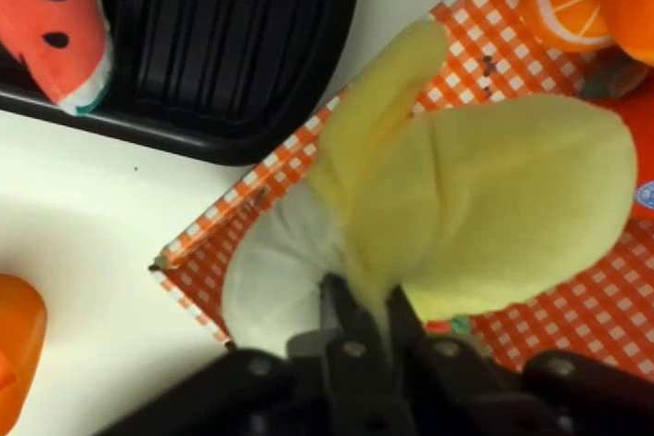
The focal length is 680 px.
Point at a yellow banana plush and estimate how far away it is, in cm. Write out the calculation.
Pixel: (470, 197)
Edges: (319, 152), (526, 299)
Span in the image = sqrt((526 - 319)^2 + (299 - 152)^2) = 254 px
True span ≈ 6.0 cm
Distance = focal length * true span / span in the image = 680 * 6.0 / 254 = 16.1 cm
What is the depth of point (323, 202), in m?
0.167
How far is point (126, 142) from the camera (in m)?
0.368
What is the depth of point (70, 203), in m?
0.384
